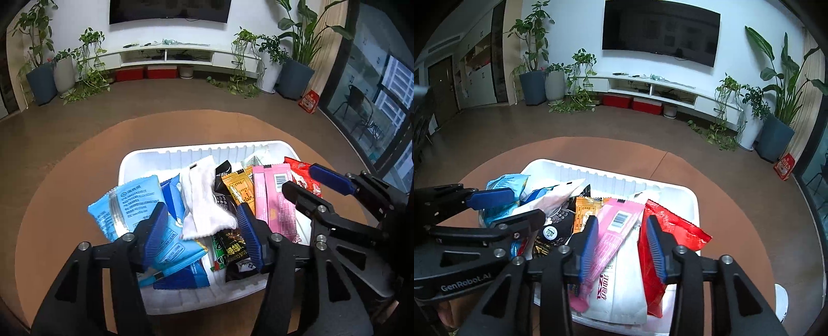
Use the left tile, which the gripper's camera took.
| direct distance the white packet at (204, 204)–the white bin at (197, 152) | 3.8 inches |
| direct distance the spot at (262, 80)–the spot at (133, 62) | 69.1 inches |
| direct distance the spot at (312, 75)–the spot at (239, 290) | 111.1 inches |
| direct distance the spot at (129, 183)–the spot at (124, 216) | 1.4 inches |
